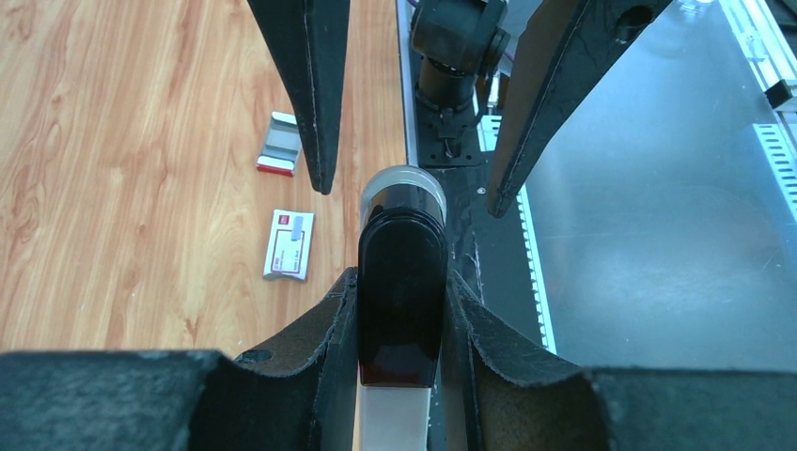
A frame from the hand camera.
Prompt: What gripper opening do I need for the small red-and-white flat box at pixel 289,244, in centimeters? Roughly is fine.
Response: I'd say 4 cm.

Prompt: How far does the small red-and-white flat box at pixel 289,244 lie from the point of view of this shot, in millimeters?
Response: 386 mm from the camera.

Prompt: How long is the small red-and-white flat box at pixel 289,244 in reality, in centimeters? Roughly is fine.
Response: Around 6 cm, longest side.

